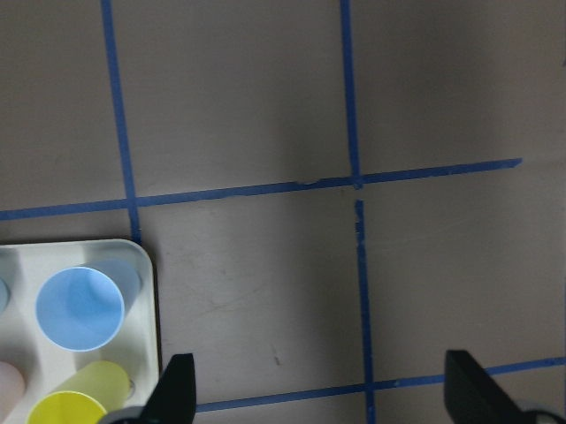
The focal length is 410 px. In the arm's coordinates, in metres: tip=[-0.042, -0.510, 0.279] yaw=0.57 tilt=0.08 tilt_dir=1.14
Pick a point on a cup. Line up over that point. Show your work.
Cup: at (83, 304)
Spot straight below the gripper: (281, 248)
Error right in the image ≈ -0.199 m
Error up in the image ≈ -0.044 m
Image right, in the arm's axes = (cos(yaw), sin(yaw)) = (cos(0.57), sin(0.57)) = (0.842, 0.540)
Image up, in the arm's axes = (-sin(yaw), cos(yaw)) = (-0.540, 0.842)
Move = error right * image right + error up * image up = -0.199 * (0.842, 0.540) + (-0.044) * (-0.540, 0.842) = (-0.144, -0.145) m
Target = tip + move = (-0.042, -0.510) + (-0.144, -0.145) = (-0.186, -0.655) m
Distance to move = sqrt((-0.144)^2 + (-0.145)^2) = 0.204 m
Lined up before moving (within 0.02 m)? 0.204 >= 0.02, so no
